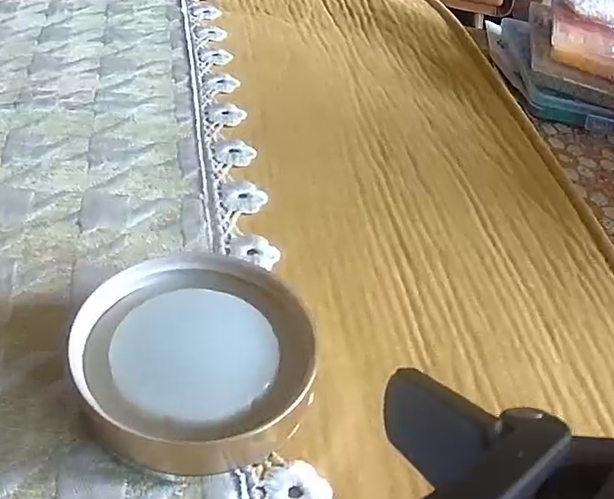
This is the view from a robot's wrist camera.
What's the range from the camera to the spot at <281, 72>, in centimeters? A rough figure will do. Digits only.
39
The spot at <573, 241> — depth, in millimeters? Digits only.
298
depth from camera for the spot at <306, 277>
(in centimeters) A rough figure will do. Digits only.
26
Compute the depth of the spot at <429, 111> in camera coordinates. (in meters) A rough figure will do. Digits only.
0.37
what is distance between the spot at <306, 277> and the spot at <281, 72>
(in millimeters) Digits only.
170
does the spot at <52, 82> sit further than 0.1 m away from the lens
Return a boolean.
True
